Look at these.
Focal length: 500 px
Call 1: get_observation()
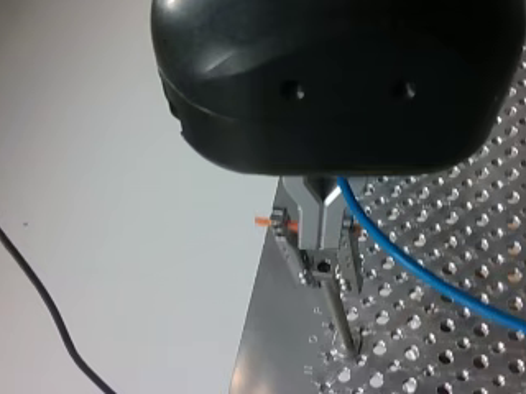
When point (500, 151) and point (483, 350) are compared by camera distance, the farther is point (500, 151).
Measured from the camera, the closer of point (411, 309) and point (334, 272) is point (334, 272).
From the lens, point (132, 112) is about 504 mm away.
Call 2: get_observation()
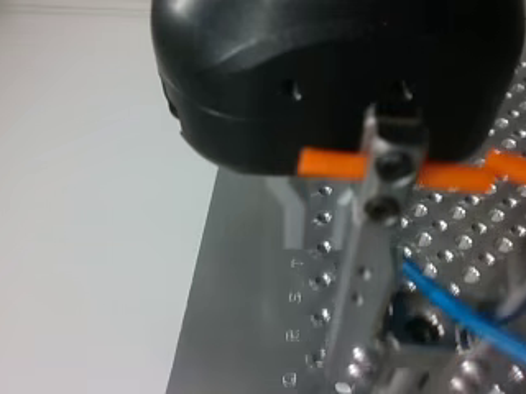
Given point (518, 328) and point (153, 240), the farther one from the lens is point (153, 240).
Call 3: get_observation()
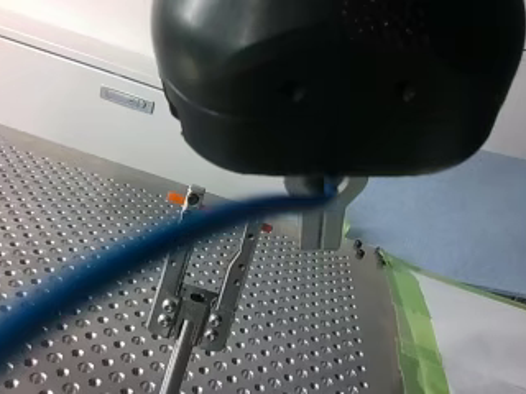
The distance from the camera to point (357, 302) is 503 mm.
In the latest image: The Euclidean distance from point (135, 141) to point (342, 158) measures 1093 mm.
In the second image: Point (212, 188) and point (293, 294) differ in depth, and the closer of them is point (293, 294).
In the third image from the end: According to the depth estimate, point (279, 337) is 332 mm from the camera.
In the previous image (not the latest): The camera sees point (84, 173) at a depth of 305 mm.
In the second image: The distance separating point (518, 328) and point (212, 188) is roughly 173 mm.
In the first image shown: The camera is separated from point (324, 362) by 316 mm.
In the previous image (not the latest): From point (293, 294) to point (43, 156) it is 186 mm.
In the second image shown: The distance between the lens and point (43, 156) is 317 mm.
